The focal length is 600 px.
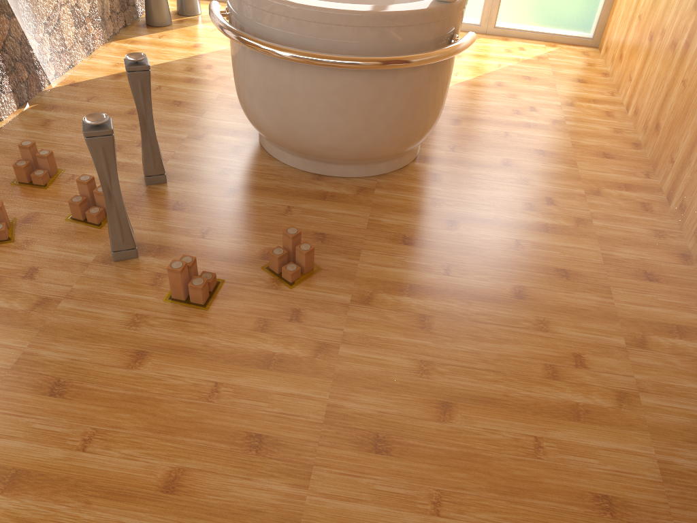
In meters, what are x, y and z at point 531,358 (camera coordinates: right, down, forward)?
(0.53, 0.28, 1.73)

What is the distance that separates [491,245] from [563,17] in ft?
7.56

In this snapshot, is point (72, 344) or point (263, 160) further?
point (263, 160)

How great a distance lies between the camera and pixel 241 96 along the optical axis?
2277mm

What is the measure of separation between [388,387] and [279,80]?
110 centimetres

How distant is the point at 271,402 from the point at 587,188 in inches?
63.9

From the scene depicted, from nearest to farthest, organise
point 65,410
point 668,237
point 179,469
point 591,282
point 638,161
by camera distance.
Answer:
point 179,469, point 65,410, point 591,282, point 668,237, point 638,161

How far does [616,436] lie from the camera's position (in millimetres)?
1547

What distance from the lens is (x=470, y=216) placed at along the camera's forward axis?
7.40 ft

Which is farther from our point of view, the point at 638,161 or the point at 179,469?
the point at 638,161

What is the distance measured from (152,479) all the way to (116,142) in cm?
158

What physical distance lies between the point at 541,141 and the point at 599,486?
1.73m

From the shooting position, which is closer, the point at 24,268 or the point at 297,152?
the point at 24,268

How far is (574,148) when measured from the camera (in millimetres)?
2719

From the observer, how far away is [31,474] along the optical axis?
136 cm

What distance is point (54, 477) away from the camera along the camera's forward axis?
1.36 meters

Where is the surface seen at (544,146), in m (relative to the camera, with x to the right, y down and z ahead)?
(0.88, -0.52, 2.72)

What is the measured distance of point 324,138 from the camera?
7.08 feet

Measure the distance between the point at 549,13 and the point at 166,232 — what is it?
2.87 m

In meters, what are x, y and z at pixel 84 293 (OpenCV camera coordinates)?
(-0.79, 0.09, 1.81)

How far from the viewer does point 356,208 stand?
224 centimetres

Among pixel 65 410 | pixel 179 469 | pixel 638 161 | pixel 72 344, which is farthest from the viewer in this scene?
pixel 638 161

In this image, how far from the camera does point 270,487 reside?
138cm
